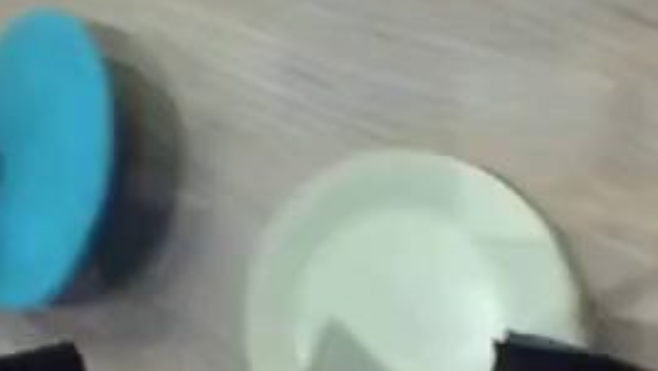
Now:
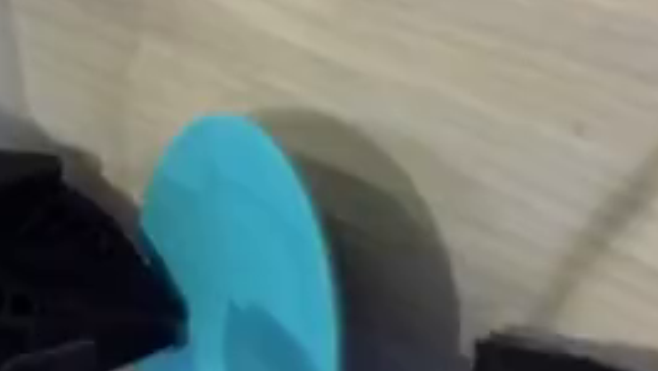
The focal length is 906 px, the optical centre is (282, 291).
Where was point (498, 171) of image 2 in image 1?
[207, 51]
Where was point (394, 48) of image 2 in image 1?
out of view
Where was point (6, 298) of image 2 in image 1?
out of view
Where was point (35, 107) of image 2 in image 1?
out of view
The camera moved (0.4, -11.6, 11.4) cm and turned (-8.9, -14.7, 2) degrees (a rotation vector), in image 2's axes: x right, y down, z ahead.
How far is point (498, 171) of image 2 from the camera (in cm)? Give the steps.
Same point in image 1: (207, 51)
Lens distortion: small
Corrected for the turn = (207, 51) rotated by (8.9, 14.7, -2) degrees = (432, -113)
Shift in y = -113 − 171 = -284 px
Pixels from centre = -113 − 291 = -404 px
Depth = (focal length × move down − pixels from centre × move ahead) / shift = (906 × (-11.6) − (-404) × 11.4) / (-284) = (-10509.6 − (-4605.6)) / (-284) = -5904 / (-284) = 20.8 cm
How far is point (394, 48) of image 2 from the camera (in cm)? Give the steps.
Same point in image 1: out of view, so can't triangulate
Estimated depth ≈ 22.0 cm
